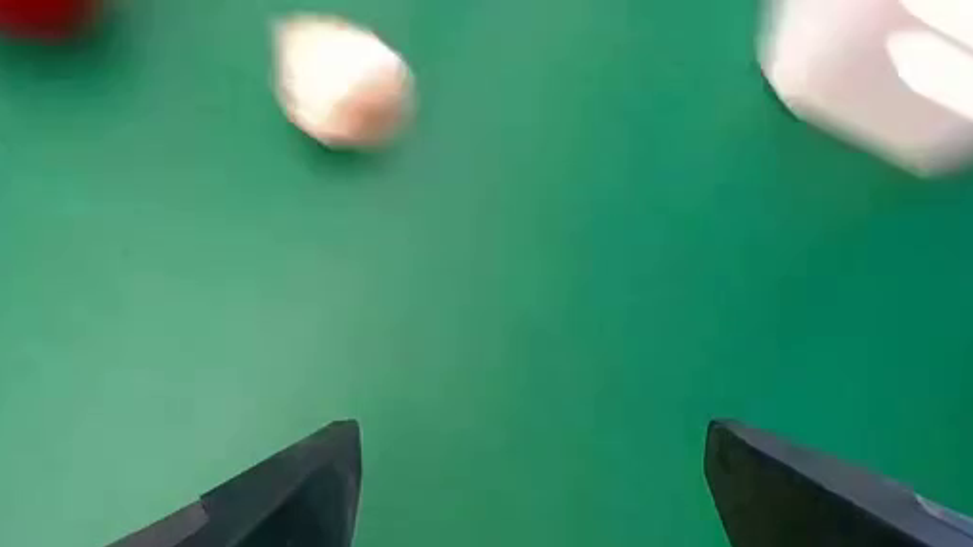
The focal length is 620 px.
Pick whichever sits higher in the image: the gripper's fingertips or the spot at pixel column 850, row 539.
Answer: the gripper's fingertips
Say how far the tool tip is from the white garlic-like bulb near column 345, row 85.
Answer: 18.3 cm
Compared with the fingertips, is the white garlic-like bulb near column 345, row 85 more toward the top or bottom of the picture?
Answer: top
